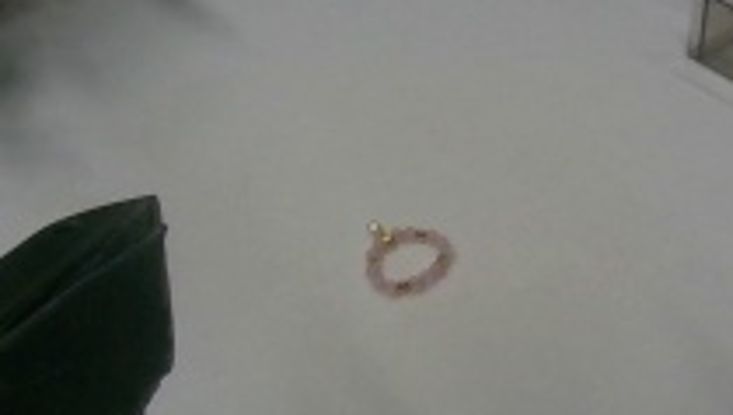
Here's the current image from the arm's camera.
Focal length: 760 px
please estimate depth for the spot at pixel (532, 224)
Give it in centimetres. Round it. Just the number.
24
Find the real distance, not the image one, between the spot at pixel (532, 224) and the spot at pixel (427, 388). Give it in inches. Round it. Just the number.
3
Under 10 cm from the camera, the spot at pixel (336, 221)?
No
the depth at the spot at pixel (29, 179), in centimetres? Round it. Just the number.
30
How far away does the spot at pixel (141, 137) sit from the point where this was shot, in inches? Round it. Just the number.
12
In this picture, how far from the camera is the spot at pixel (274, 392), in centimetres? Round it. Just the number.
22
